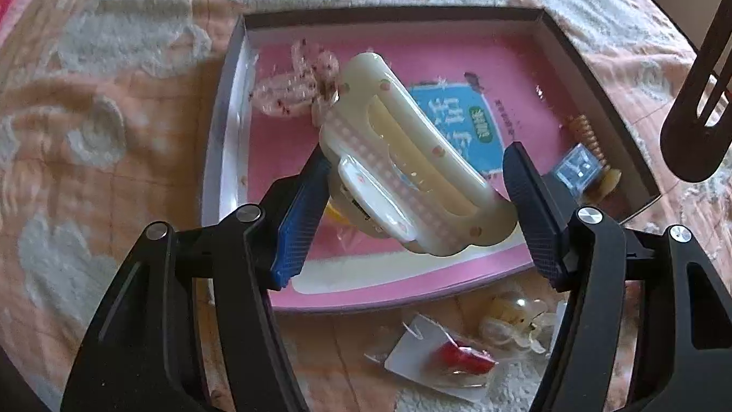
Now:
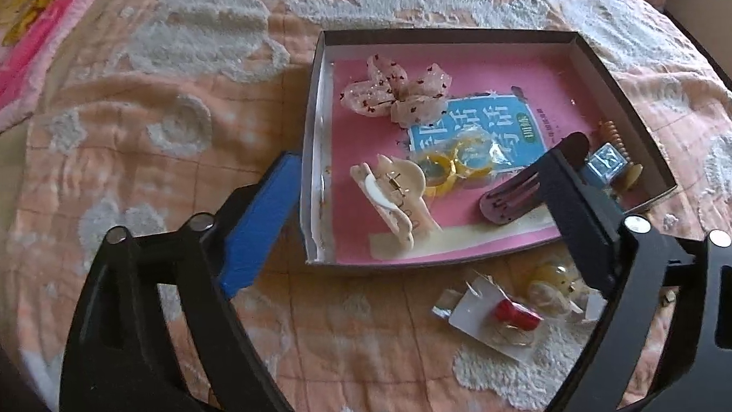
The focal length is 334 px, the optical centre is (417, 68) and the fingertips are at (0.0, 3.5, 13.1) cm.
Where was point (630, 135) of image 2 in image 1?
[606, 131]
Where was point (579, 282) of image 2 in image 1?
[542, 318]
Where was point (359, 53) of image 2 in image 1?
[286, 37]
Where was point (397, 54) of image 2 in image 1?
[328, 38]
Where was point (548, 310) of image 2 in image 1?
[506, 348]
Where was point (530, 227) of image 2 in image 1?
[485, 252]
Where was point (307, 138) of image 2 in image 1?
[213, 145]
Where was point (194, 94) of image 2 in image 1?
[110, 95]
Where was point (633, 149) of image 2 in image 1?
[609, 149]
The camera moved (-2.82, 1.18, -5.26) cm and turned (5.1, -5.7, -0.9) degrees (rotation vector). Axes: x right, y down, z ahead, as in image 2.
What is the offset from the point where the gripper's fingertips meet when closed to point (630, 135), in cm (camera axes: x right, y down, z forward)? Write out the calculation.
Same point in image 1: (606, 131)
Lens distortion: too large to triangulate
Depth by eye ≈ 28.1 cm
Right of the camera ≈ 21.5 cm
Down from the camera ≈ 6.7 cm
From the fingertips = (right, down, depth) − fingertips = (21.5, 6.7, 28.1) − (0.0, 3.5, 13.1) = (21.5, 3.2, 15.0) cm
Would the fingertips close on that exact spot? no
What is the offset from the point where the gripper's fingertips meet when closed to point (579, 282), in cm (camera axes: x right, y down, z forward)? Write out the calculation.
Same point in image 1: (542, 318)
Lens distortion: too large to triangulate
Depth by eye ≈ 17.7 cm
Right of the camera ≈ 11.4 cm
Down from the camera ≈ 15.0 cm
From the fingertips = (right, down, depth) − fingertips = (11.4, 15.0, 17.7) − (0.0, 3.5, 13.1) = (11.4, 11.5, 4.6) cm
Would the fingertips close on that exact spot? no
